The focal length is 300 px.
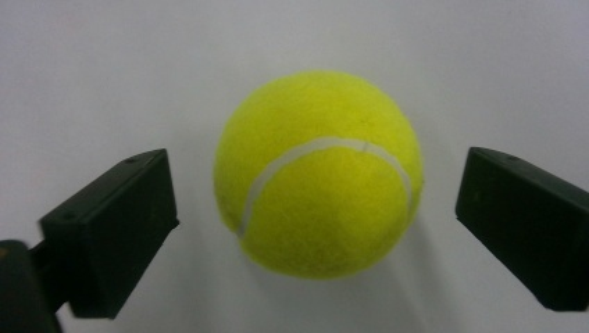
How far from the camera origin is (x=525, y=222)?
2.81 inches

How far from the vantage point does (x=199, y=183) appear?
138 mm

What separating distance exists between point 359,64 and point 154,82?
95 millimetres

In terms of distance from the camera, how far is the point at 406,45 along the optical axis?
5.50 inches

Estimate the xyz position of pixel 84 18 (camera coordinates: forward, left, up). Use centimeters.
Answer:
(14.2, 10.0, 7.0)

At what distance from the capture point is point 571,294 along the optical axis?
0.207ft

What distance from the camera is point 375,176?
7.3 cm

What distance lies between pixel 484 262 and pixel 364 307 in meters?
0.057

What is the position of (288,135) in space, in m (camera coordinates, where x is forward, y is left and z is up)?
(0.074, 0.001, 0.008)

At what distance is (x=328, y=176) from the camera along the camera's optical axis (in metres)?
0.071

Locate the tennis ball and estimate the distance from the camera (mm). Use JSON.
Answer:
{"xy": [318, 172], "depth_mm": 71}

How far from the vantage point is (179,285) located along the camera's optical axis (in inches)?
5.33

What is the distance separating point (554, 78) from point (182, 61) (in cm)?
17.2

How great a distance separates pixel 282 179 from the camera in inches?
2.87

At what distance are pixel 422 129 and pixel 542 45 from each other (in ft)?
0.226

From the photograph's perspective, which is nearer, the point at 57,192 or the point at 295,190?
the point at 295,190

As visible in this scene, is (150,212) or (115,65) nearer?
(150,212)
